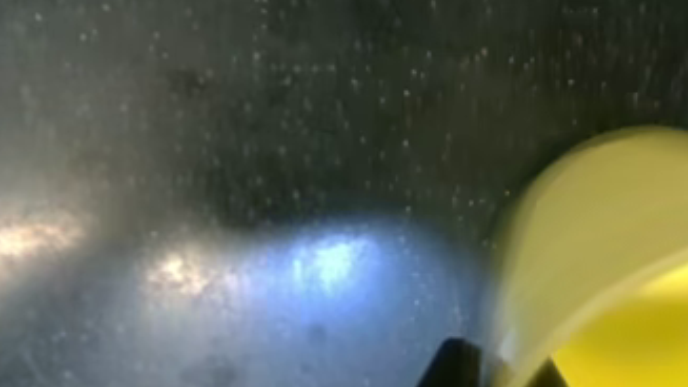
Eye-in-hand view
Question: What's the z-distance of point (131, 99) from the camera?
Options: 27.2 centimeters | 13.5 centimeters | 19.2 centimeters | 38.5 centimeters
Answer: 13.5 centimeters

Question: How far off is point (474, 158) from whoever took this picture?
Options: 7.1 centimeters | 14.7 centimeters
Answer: 14.7 centimeters

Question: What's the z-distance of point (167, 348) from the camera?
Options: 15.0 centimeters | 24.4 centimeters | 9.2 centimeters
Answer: 15.0 centimeters

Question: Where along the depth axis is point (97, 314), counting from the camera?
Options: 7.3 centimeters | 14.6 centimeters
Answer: 14.6 centimeters

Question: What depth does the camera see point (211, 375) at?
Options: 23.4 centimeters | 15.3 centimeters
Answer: 15.3 centimeters

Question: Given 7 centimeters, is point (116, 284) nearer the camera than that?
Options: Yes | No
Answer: No

